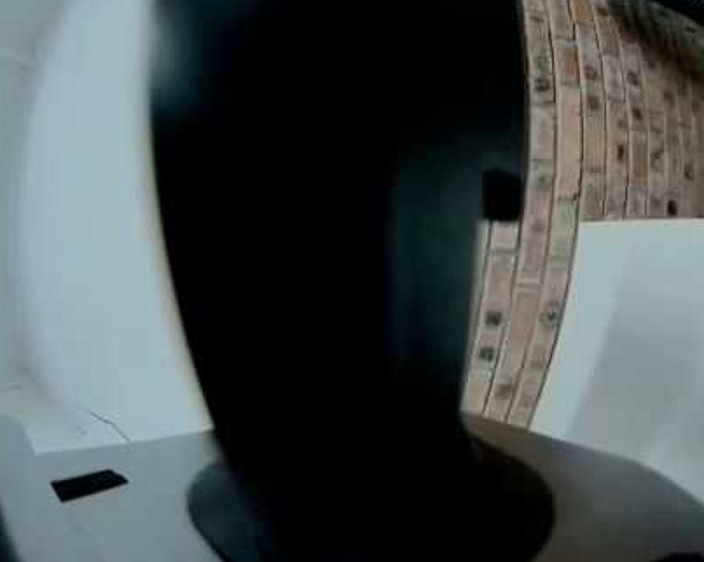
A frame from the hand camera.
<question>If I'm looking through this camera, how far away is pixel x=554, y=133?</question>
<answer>49.1 cm.</answer>
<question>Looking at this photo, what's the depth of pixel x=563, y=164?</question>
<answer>49.6 cm.</answer>
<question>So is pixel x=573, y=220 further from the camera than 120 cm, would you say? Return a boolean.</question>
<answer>False</answer>
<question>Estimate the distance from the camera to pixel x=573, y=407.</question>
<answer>43.4 cm.</answer>
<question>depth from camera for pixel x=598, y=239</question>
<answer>42.4 cm.</answer>
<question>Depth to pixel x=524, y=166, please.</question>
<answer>52.8 cm.</answer>
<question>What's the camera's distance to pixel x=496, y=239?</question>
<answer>57.5 cm.</answer>
